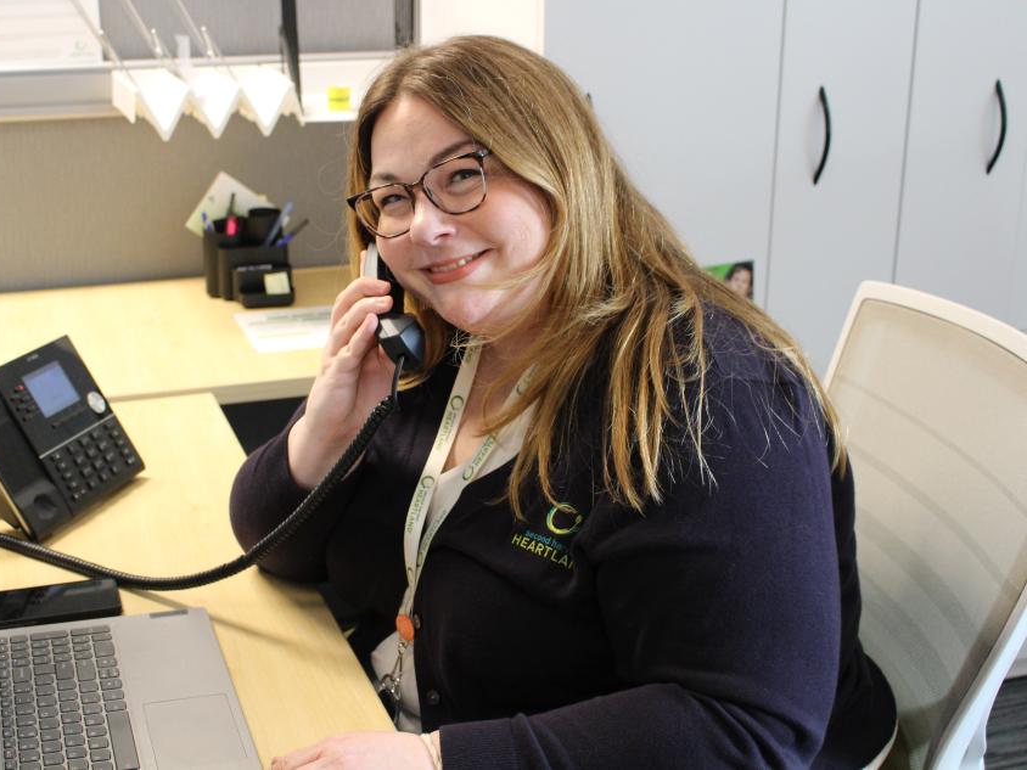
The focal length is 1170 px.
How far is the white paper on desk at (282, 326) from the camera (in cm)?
200.2
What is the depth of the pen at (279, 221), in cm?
217.8
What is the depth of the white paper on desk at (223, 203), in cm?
229.1
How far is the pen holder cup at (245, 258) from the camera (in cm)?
215.8
